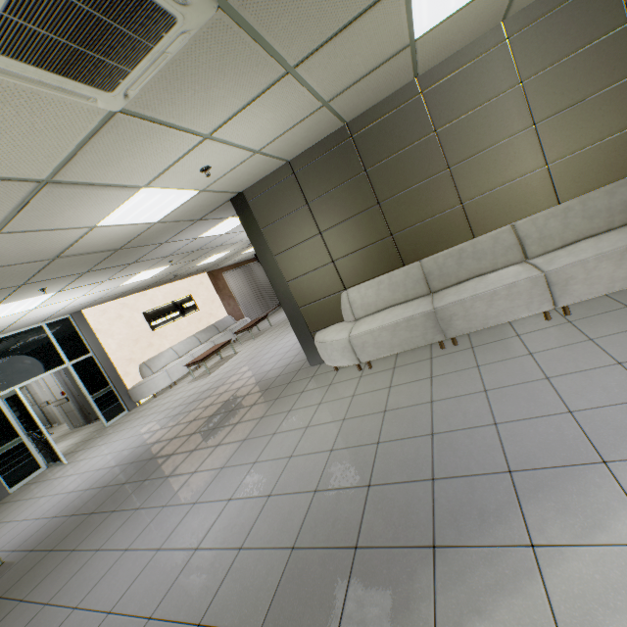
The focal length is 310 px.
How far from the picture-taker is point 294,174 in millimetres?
4887

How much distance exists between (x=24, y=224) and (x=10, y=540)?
462cm

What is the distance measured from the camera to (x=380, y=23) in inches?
102

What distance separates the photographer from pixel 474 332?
13.7 ft

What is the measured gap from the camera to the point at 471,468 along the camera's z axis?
2.21 meters

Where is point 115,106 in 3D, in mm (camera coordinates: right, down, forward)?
(-1310, -1368, 2070)

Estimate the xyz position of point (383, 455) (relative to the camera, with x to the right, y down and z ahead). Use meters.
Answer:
(0.61, 1.23, 2.73)

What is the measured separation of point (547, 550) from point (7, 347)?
10441 millimetres

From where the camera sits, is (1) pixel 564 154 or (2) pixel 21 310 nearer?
(1) pixel 564 154

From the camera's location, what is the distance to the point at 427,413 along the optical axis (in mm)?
3002

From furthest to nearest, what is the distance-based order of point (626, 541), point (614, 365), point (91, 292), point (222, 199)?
point (91, 292), point (222, 199), point (614, 365), point (626, 541)

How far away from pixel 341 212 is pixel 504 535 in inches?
166

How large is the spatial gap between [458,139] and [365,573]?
15.3 feet

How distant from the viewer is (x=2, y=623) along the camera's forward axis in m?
2.87

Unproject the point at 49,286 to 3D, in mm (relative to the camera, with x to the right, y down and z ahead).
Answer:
(-4612, -471, 5477)

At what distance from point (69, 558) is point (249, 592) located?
2.70 m

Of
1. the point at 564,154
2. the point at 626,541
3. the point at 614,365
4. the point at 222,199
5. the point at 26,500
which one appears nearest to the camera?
the point at 626,541

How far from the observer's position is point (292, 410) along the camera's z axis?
14.4ft

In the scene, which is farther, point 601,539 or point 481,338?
point 481,338

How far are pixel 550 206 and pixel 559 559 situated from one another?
3970 millimetres

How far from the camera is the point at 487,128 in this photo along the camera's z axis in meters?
3.93

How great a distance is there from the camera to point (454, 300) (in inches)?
153
